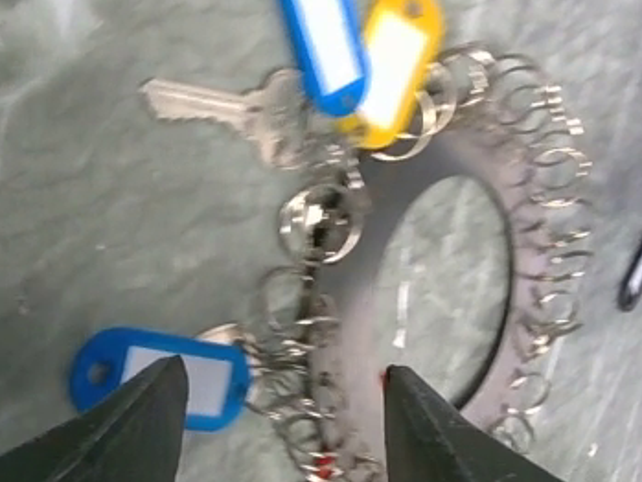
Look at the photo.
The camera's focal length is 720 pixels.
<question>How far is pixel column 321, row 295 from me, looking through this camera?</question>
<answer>Roughly 206 mm.</answer>
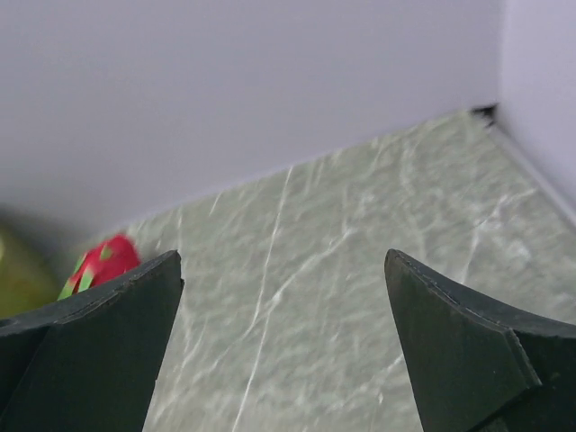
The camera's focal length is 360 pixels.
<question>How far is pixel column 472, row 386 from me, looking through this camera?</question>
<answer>Roughly 77 mm.</answer>
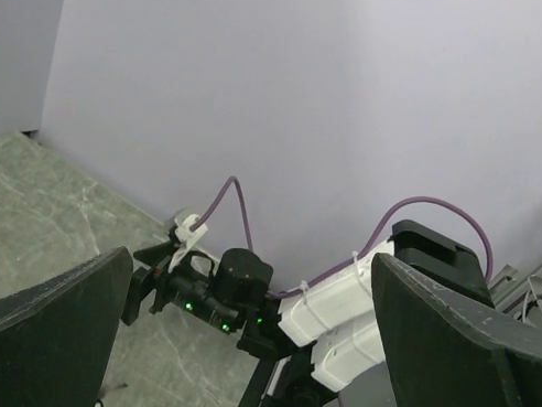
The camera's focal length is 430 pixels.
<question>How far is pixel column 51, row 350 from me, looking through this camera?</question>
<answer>Roughly 95 mm.</answer>
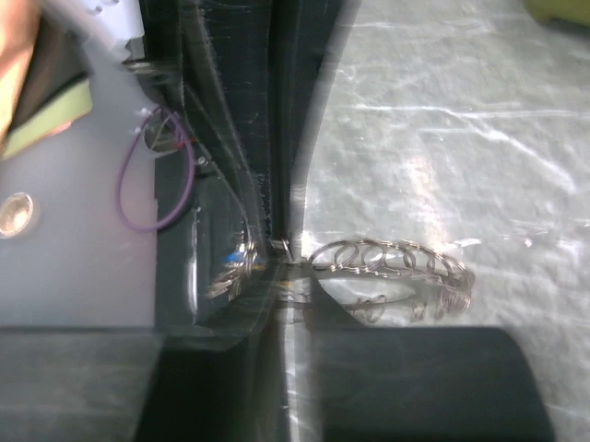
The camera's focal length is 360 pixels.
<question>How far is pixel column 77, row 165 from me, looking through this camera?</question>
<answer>Roughly 547 mm.</answer>
